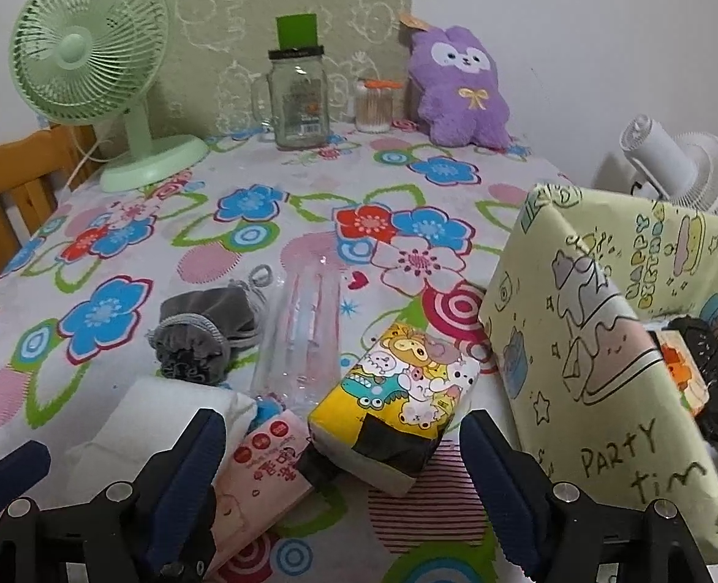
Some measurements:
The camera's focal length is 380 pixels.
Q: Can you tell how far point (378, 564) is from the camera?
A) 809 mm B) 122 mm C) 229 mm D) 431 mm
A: B) 122 mm
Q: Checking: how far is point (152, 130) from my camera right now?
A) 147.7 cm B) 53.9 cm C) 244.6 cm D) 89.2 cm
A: B) 53.9 cm
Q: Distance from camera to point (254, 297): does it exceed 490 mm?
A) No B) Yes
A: A) No
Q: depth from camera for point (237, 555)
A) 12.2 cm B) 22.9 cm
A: A) 12.2 cm
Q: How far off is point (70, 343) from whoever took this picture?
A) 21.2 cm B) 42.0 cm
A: A) 21.2 cm
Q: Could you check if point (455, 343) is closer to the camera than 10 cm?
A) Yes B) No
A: B) No
